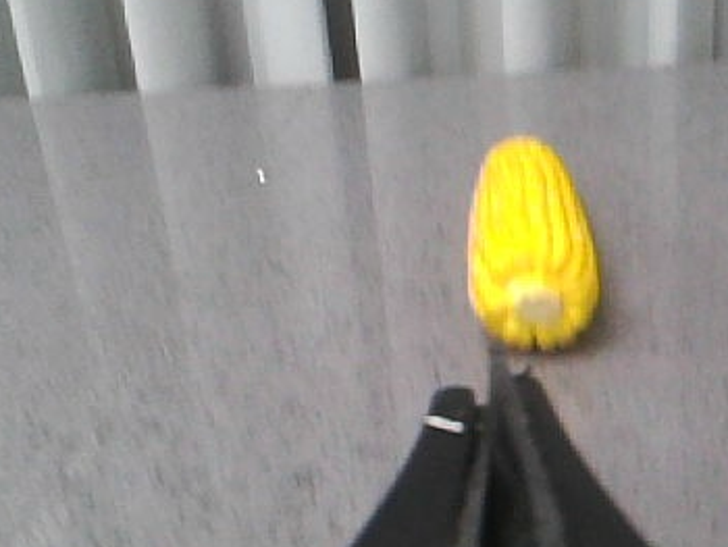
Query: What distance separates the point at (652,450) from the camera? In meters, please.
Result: I'd estimate 0.332 m.
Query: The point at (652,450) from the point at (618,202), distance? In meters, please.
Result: Estimated: 0.211 m.
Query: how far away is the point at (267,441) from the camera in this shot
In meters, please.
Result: That's 0.362 m.
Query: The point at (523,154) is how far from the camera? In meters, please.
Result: Approximately 0.472 m.
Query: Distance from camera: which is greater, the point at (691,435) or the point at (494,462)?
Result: The point at (691,435).
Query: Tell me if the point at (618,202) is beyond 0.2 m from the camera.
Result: Yes.
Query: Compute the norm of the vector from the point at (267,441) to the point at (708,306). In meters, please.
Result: ~0.184 m
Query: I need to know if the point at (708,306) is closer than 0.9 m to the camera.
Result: Yes.
